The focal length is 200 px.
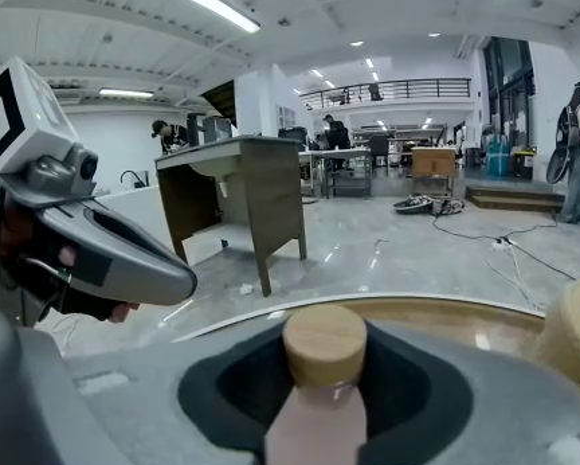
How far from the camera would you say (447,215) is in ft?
5.94

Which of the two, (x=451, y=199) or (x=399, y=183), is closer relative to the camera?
(x=451, y=199)

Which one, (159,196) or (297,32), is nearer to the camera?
(159,196)

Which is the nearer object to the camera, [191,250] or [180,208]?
[180,208]

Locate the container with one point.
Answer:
(324,426)

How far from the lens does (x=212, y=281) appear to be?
4.189 ft

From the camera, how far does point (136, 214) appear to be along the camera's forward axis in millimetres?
1819

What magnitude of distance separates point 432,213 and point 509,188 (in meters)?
1.60

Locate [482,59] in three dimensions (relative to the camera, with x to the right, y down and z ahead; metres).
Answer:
(6.454, -6.029, 3.621)

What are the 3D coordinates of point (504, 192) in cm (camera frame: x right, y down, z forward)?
(296.0, -51.7, 186.0)

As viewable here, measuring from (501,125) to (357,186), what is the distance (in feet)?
19.54

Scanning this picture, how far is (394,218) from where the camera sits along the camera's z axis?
1.99 metres

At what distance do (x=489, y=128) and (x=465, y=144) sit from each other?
59.20 inches

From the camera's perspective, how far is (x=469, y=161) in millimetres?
5553

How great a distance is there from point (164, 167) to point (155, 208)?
106.2 cm

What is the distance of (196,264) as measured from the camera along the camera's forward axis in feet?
5.07

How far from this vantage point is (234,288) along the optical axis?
3.858 ft

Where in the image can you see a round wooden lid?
[324,343]

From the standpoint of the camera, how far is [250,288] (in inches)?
45.33
